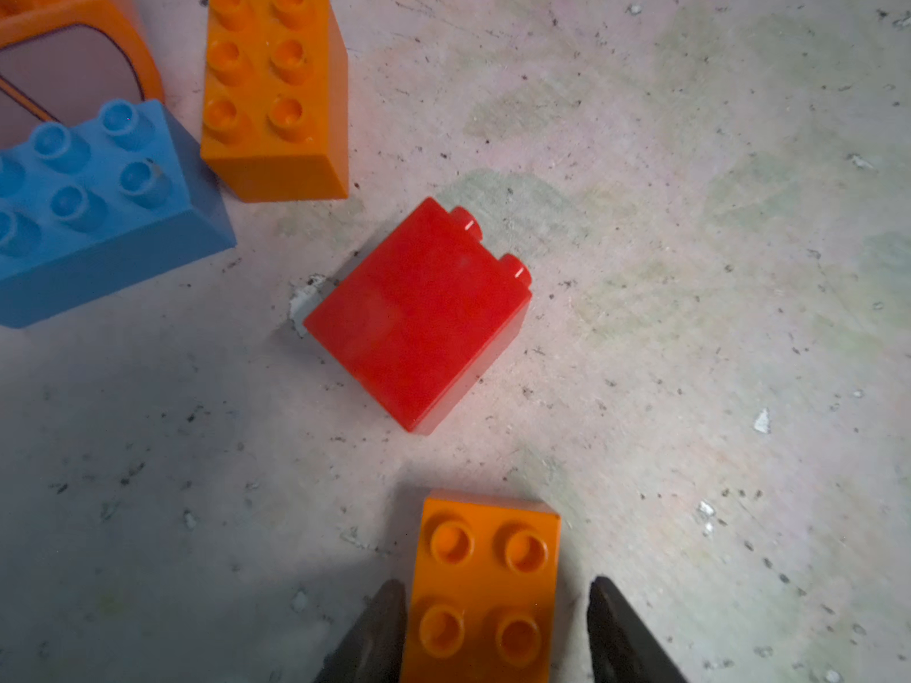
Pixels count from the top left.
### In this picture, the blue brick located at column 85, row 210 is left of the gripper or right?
left

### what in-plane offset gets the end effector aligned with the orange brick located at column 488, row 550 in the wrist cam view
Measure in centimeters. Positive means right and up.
[-0.2, 1.8]

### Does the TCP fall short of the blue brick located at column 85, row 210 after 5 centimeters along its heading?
No

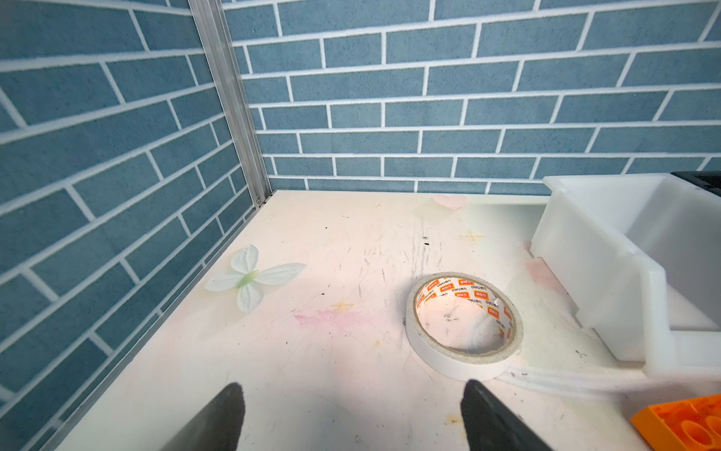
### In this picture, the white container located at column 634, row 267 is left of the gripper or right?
right

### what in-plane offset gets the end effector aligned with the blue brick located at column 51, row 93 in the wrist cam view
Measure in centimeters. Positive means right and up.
[-26.9, 9.8]

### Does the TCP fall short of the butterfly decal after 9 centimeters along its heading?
Yes

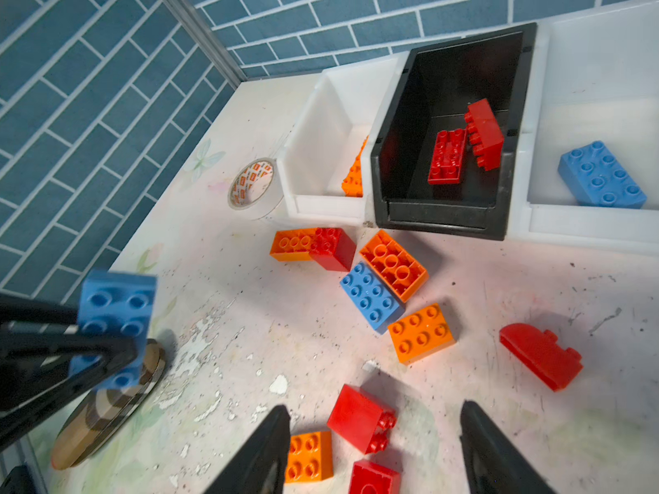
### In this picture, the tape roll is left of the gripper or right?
left

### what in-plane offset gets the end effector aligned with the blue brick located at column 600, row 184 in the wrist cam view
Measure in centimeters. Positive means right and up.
[18.7, 3.6]

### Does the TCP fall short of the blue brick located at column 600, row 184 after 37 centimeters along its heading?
No

